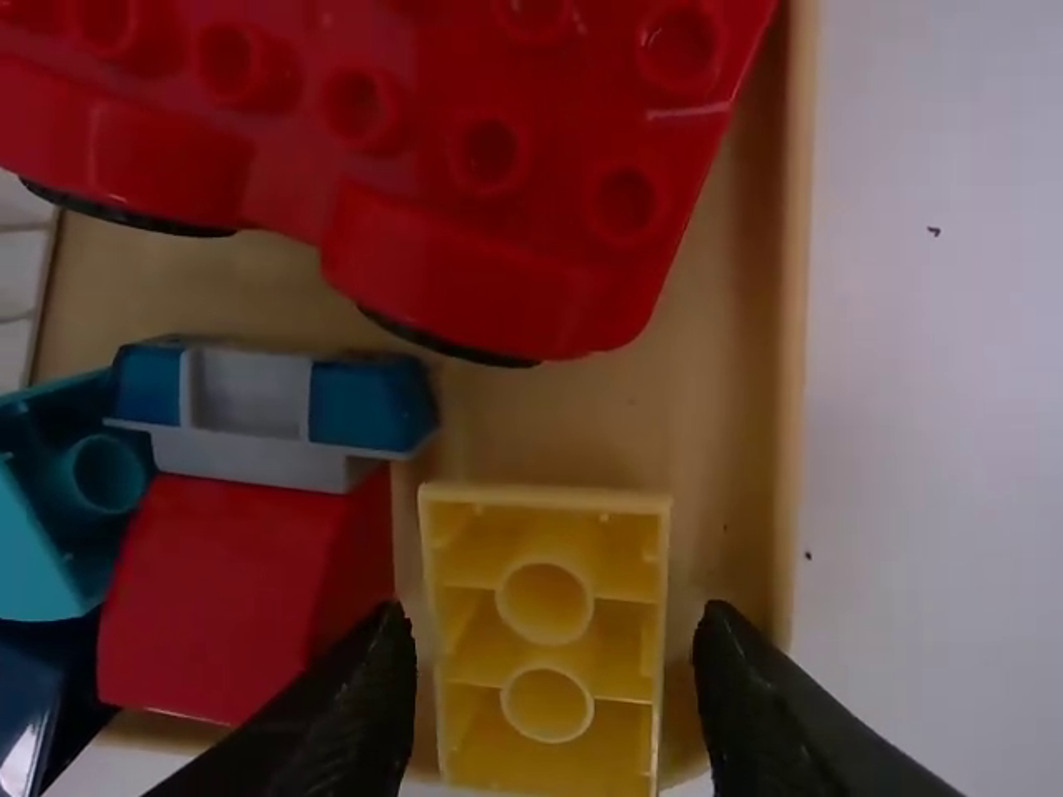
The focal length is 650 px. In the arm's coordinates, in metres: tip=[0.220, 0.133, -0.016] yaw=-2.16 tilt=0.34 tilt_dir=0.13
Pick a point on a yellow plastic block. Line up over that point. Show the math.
Yellow plastic block: pixel (548, 653)
Going straight down, the gripper lands at: (549, 639)
Offset right in the picture ≈ 0.001 m
Offset up in the picture ≈ 0.001 m
Picture right, in the arm's axes = (cos(yaw), sin(yaw)) = (cos(-2.16), sin(-2.16)) = (-0.556, -0.831)
Picture up, in the arm's axes = (-sin(yaw), cos(yaw)) = (0.831, -0.556)
Move = offset right × picture right + offset up × picture up = 0.001 × (-0.556, -0.831) + 0.001 × (0.831, -0.556) = (0.000, -0.001) m
Target = tip + move = (0.220, 0.133) + (0.000, -0.001) = (0.220, 0.132) m
Length of the move = √(0.000² + (-0.001)²) = 0.001 m
Lined up before the move (within 0.02 m)? 0.001 < 0.02, so yes
